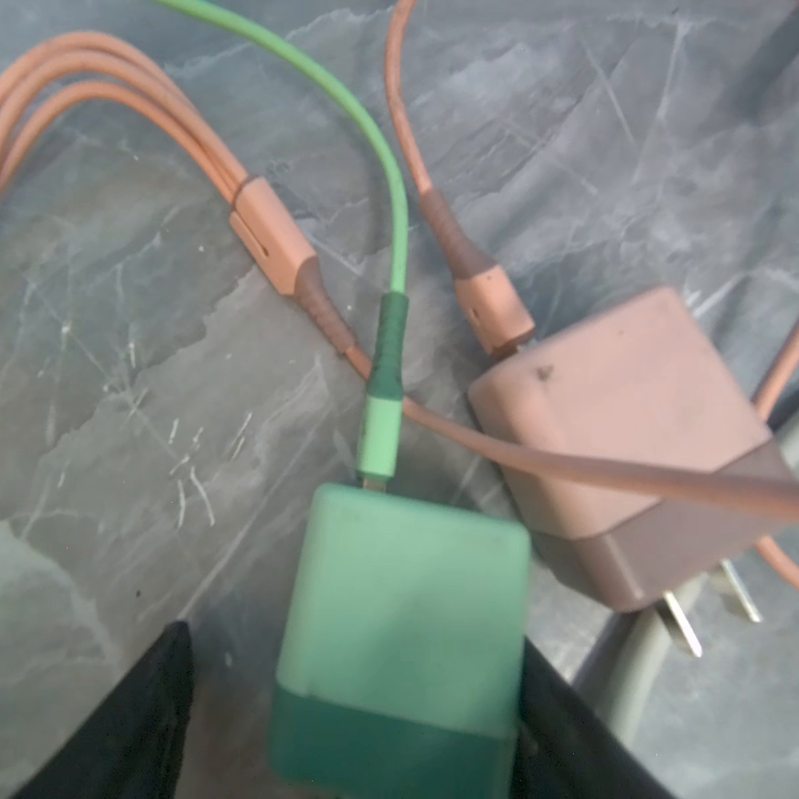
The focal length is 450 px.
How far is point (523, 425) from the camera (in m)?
0.083
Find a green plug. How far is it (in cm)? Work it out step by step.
Position in the image: (399, 607)
Opposite edges: (283, 635), (521, 661)
Apparent size = sqrt((521 - 283)**2 + (661 - 635)**2) = 239 px
Actual size ~ 4.0 cm
Distance = focal length * actual size / apparent size = 450 * 4.0 / 239 = 7.5 cm
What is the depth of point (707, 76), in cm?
11.9
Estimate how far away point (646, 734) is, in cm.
9.6
